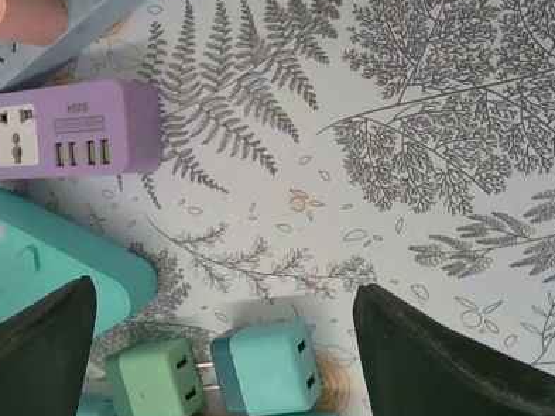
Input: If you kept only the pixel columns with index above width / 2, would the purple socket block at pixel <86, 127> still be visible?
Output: No
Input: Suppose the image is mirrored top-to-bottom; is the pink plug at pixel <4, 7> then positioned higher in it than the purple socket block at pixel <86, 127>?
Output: No
